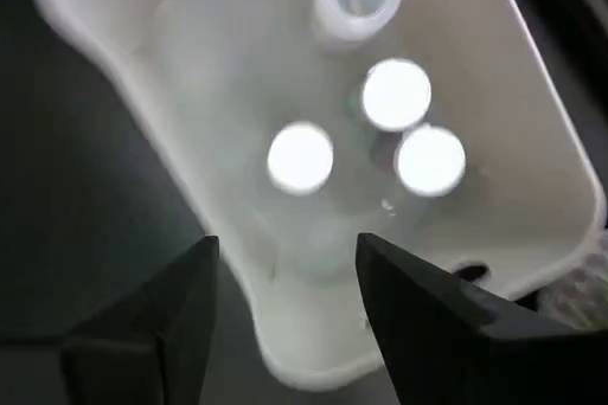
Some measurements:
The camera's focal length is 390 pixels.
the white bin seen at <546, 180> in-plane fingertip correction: 99 millimeters right, 7 millimeters up.
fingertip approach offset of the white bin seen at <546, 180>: 42 millimeters.
